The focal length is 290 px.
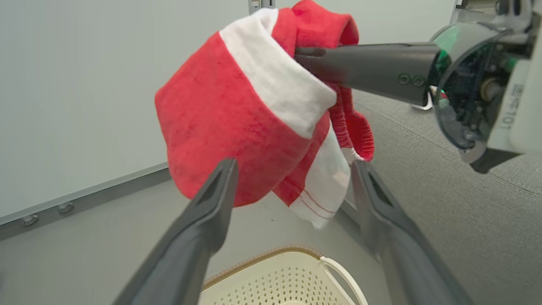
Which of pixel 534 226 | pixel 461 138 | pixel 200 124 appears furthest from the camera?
pixel 534 226

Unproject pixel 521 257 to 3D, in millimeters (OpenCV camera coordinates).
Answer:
(344, 145, 359)

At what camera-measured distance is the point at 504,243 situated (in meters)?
0.368

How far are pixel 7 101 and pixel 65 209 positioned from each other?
0.331 m

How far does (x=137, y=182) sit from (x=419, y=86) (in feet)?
2.994

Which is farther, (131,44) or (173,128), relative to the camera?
(131,44)

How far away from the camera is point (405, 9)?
1.066m

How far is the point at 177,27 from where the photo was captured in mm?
694

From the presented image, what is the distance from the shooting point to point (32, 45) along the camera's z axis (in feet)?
1.864

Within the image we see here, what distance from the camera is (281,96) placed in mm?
123

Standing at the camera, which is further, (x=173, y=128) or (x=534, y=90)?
(x=173, y=128)

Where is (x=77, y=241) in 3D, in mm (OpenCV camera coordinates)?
(-474, 220, 714)

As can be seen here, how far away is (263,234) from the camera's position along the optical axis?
0.708 metres

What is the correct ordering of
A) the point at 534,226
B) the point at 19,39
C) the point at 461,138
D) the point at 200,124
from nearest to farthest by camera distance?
the point at 461,138
the point at 200,124
the point at 534,226
the point at 19,39

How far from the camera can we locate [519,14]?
0.328ft

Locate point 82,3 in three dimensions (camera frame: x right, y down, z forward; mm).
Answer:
(-379, -300, 579)

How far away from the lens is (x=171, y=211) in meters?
0.784

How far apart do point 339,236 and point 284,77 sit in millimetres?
640

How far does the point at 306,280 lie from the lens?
0.511m

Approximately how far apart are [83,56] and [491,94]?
0.735 metres

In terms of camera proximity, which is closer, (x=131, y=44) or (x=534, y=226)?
(x=534, y=226)

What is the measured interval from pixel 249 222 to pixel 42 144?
20.08 inches

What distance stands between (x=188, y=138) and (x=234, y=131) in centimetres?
3.5
